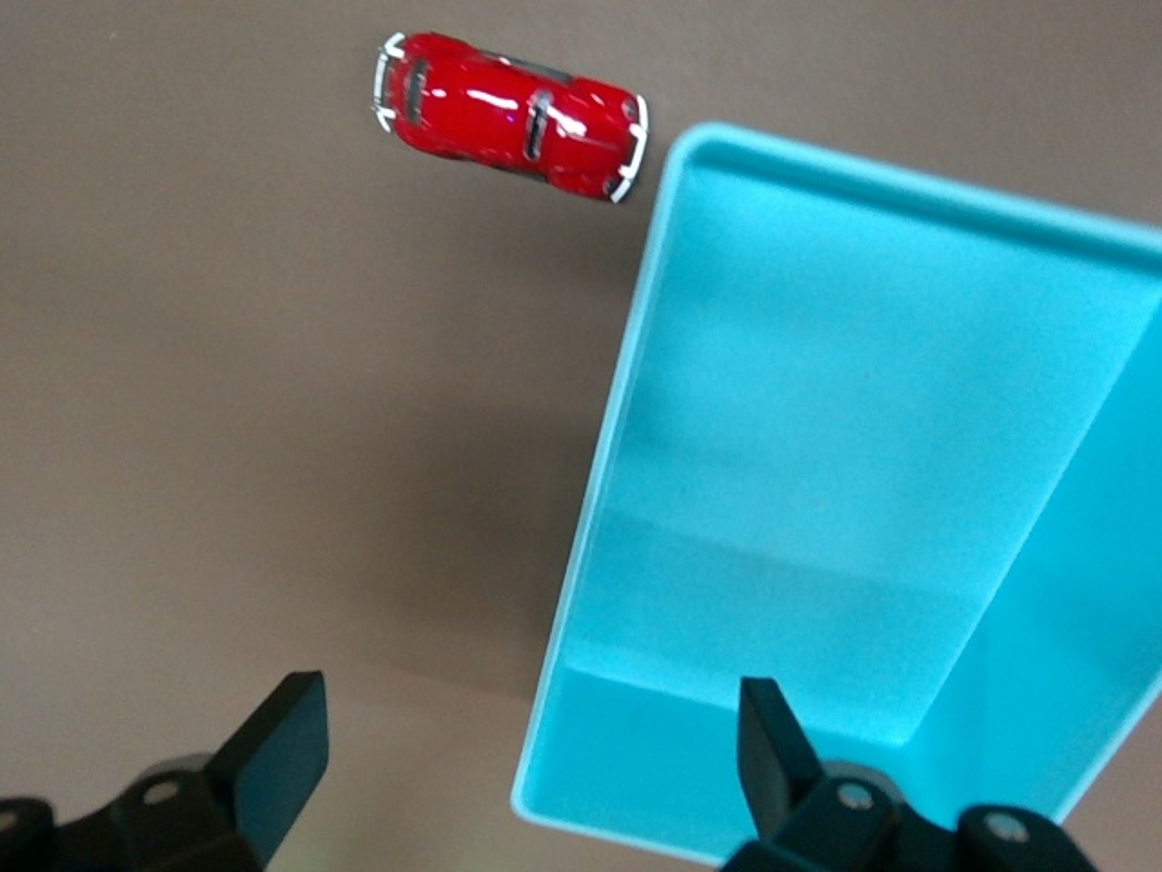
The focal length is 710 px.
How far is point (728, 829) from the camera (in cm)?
35.7
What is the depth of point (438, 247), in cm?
33.4
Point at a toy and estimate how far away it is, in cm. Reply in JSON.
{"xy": [511, 118], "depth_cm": 28.1}
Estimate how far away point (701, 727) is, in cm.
41.3
